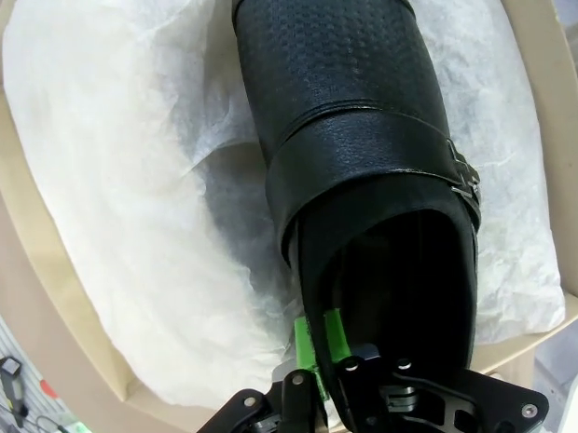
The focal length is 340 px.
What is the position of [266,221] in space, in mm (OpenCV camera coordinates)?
(-10, 2, 152)

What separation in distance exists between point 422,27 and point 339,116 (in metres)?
0.098

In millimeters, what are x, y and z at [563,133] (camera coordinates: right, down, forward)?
(168, -52, 154)

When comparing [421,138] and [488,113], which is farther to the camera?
[488,113]

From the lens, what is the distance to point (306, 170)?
97 millimetres

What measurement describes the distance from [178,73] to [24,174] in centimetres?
21.2

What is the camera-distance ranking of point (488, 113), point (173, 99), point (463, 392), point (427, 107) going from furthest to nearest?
point (488, 113)
point (173, 99)
point (427, 107)
point (463, 392)

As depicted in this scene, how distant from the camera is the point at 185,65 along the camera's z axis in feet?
0.415

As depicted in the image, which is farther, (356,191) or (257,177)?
(257,177)

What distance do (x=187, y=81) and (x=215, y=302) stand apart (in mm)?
106

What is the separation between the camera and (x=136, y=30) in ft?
0.412

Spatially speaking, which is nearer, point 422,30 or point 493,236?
point 422,30

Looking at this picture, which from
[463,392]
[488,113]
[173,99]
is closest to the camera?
[463,392]

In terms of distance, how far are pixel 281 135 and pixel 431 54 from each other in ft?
0.334

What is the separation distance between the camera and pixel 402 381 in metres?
0.092

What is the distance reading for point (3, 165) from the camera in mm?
212

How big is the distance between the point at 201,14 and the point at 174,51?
20 mm

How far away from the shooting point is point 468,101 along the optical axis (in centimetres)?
15.1

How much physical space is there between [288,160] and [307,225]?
0.022 metres

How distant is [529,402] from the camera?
67 millimetres

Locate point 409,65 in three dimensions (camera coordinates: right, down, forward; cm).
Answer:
(4.2, -5.3, 10.6)

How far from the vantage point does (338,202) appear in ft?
0.299

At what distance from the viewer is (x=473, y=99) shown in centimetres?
15.1
